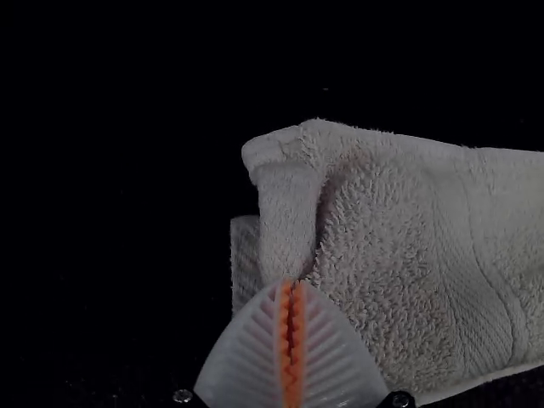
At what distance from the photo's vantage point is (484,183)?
0.536ft

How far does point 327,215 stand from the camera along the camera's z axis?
15.2 cm

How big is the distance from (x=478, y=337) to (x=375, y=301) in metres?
0.040

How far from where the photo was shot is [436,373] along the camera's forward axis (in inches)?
5.53

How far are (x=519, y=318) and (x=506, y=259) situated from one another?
23mm

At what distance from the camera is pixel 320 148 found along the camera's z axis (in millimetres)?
159

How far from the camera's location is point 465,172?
6.49 inches

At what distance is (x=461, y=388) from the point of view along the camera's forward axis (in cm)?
14.1

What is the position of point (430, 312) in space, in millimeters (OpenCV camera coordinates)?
(44, 33, 146)

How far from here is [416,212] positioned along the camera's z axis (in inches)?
6.17

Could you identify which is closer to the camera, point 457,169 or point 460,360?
point 460,360

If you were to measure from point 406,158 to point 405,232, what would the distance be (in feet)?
0.092

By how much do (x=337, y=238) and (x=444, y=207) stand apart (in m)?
0.042

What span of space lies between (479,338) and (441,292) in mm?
22

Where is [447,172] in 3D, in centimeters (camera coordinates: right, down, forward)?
(5.6, -1.5, 16.5)

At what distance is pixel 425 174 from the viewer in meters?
0.163

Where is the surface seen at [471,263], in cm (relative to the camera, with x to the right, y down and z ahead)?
(6.2, 1.8, 15.5)

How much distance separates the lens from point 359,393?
0.106 metres
